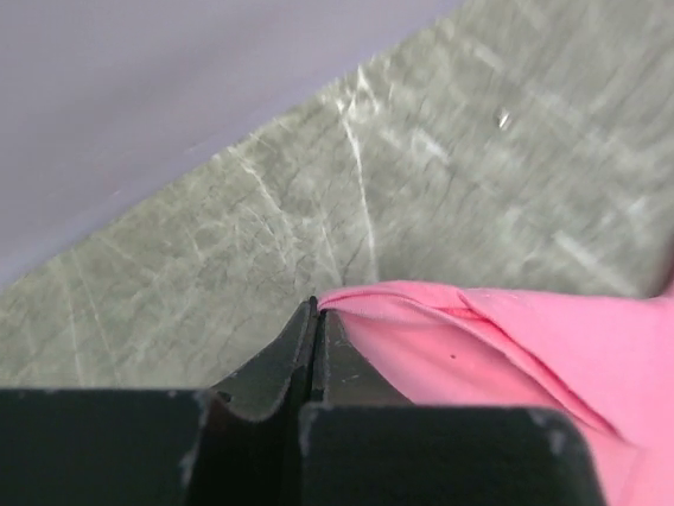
1. Find the distance between the spot at pixel (108, 107) and the camera. Measure in centimetres. A rough figure will do. Number only.
25
2. Find the distance between the spot at pixel (604, 280) and the spot at pixel (177, 156). Measure in centimetres. A rough figure will do. Number only.
26
3. depth of the spot at pixel (544, 105)
Measure in centimetres. A rough figure will do. Number only.
33
4. Is the spot at pixel (236, 20) set back farther from the camera than the spot at pixel (100, 178)? Reply YES or NO.
YES.
5. Estimate the real-world distance between the spot at pixel (236, 20) and the spot at pixel (72, 289). Measure in centimetres. A rough figure will do. Number only.
19
6. distance from camera to the spot at pixel (177, 156) (centimetres)? A rough figure will do. Number only.
26
7. I'd like the distance from the camera to the spot at pixel (72, 289). Measure in centimetres. A rough figure will do. Number only.
22
